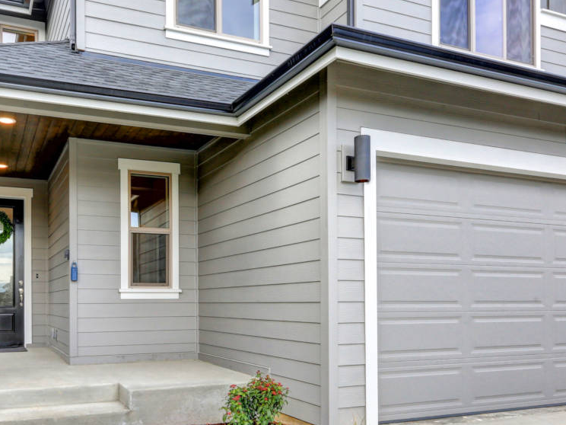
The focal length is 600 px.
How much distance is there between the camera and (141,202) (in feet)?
22.6

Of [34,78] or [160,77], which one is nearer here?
[34,78]

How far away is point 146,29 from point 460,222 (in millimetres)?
4153

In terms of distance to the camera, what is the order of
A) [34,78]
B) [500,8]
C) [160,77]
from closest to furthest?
1. [34,78]
2. [160,77]
3. [500,8]

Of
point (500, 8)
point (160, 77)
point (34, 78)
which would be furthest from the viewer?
point (500, 8)

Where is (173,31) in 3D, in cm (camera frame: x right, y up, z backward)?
(-126, 208, -696)

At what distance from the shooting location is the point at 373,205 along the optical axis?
4.55 m

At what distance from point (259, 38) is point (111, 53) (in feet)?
6.00

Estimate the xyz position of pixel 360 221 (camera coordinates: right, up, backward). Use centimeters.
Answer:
(58, -7, -450)

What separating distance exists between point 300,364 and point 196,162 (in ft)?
10.6

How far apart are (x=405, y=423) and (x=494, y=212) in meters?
1.98

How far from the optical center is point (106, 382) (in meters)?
5.02

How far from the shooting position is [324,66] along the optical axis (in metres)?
4.22

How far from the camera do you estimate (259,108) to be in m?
5.15

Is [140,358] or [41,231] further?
[41,231]

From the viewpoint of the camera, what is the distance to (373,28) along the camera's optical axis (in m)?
6.85

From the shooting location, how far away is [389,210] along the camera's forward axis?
4753 mm

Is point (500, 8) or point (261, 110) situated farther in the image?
point (500, 8)

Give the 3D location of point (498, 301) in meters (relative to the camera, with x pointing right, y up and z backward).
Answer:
(1.88, -0.78, -5.15)

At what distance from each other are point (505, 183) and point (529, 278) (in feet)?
2.88

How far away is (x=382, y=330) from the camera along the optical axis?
4609 millimetres

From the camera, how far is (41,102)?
4.80 metres

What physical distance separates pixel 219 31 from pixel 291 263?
3.57m
